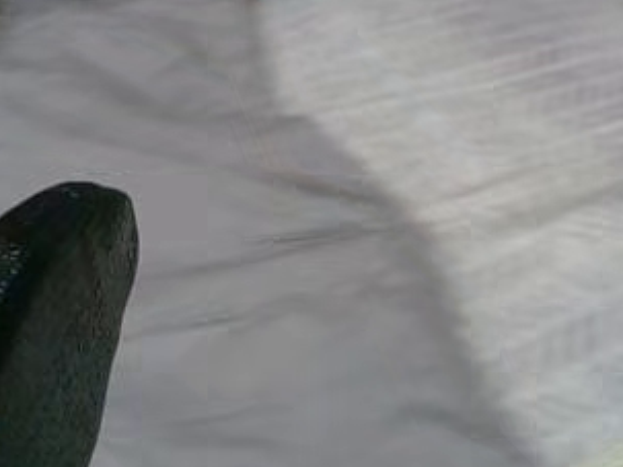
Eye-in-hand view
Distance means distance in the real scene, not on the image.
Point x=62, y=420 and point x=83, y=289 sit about 1.3 cm from each other.
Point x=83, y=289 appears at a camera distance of 8.7 cm.
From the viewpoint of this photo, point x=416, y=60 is 75.9 cm away.
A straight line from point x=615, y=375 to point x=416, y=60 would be 38.6 cm long.
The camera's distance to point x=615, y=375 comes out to 46.3 cm.
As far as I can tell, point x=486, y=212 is 58.3 cm from the camera.
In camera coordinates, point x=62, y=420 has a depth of 8.2 cm.
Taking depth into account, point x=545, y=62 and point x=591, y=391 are 36.6 cm apart.
